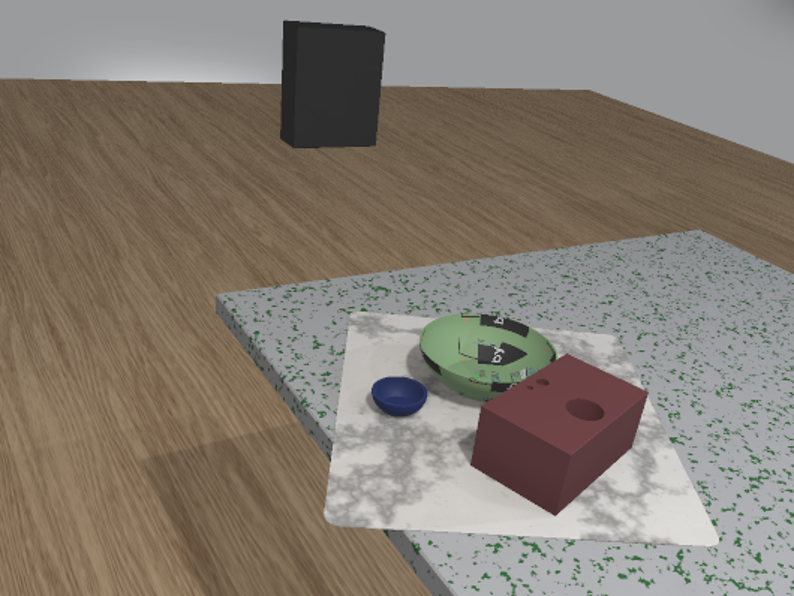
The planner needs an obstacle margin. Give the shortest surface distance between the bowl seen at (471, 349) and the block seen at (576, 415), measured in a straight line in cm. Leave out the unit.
0.7
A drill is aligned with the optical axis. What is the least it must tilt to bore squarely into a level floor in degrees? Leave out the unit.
64
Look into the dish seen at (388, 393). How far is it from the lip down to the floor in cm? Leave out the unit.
1.8
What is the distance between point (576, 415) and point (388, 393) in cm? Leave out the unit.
20.0
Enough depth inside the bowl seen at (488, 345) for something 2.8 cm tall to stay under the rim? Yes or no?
Yes.
